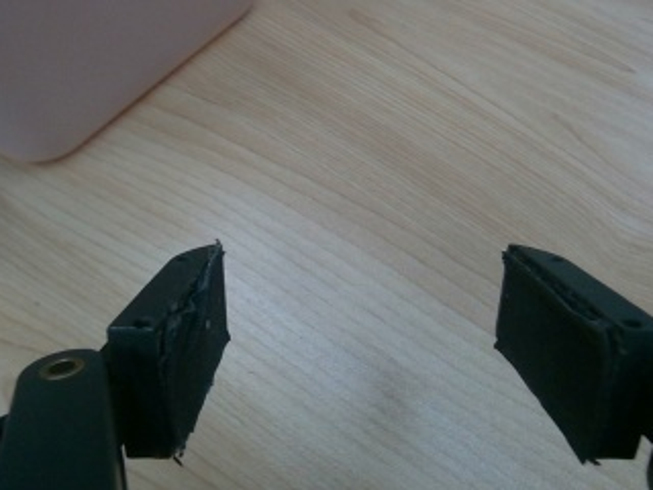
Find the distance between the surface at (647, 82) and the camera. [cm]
It's about 22.8 centimeters away.
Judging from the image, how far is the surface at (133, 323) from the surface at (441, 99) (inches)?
Best guess: 7.3 inches.
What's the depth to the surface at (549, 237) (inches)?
The camera is 7.2 inches from the surface at (549, 237).
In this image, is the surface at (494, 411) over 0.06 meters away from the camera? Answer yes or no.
Yes
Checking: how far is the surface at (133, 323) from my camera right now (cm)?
Maybe 6.7 centimeters.
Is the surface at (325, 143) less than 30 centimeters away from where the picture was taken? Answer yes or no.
Yes
